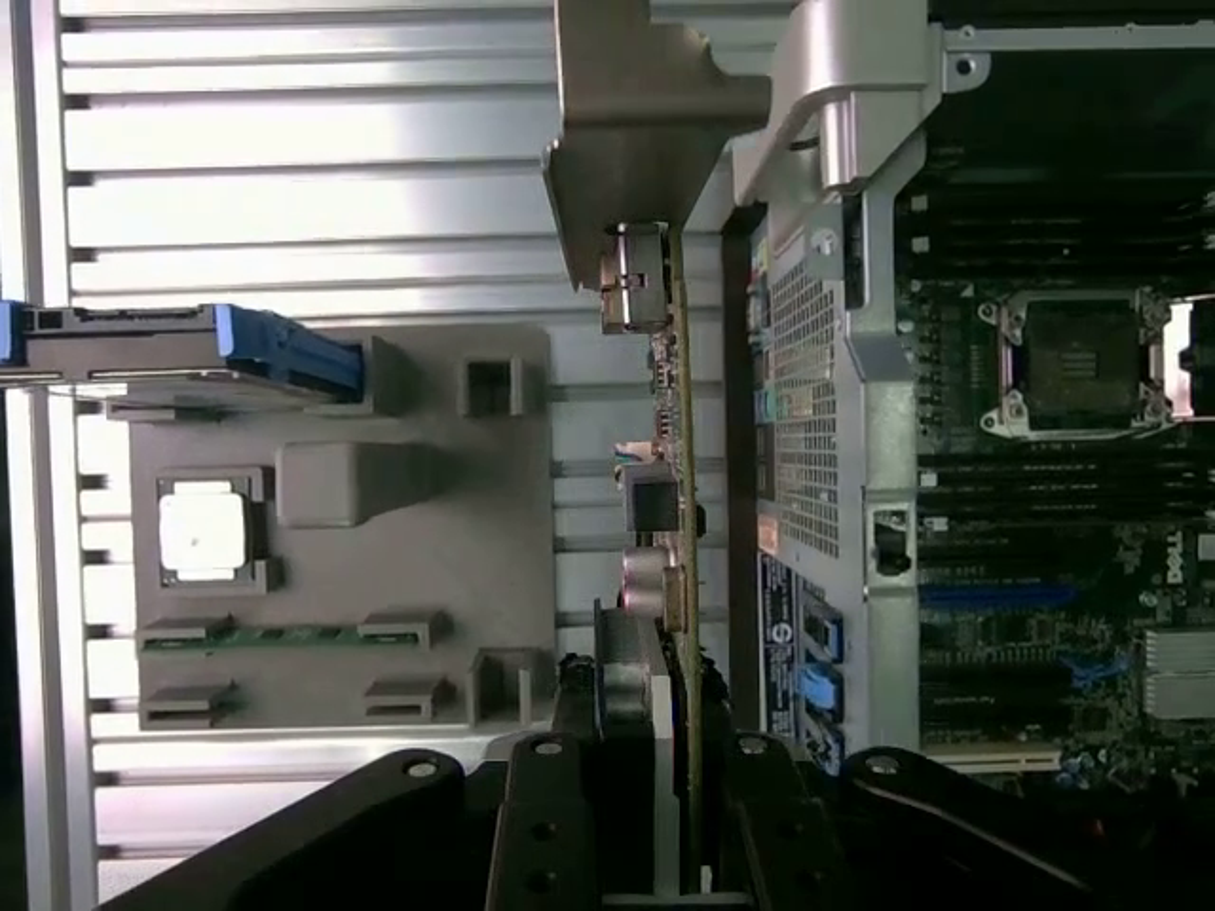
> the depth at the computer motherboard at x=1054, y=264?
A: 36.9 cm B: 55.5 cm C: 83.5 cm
A
